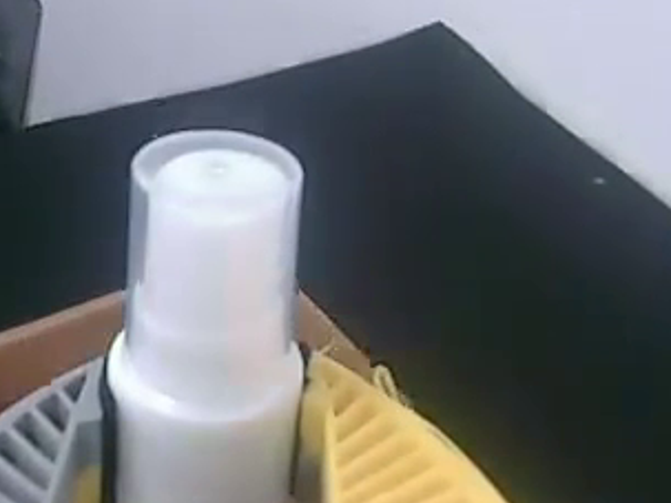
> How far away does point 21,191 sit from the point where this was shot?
61.1 cm
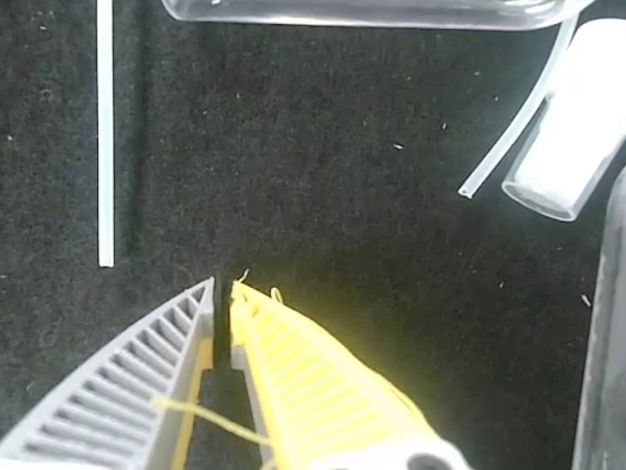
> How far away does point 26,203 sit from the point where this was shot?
14.3 cm
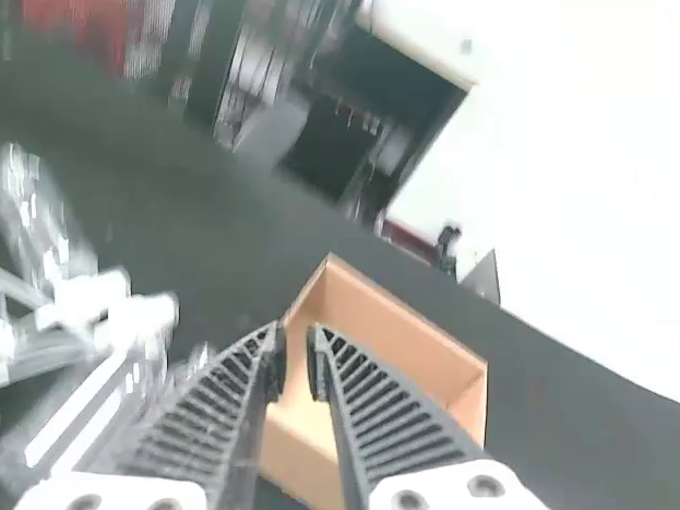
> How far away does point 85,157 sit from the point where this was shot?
42.6 cm
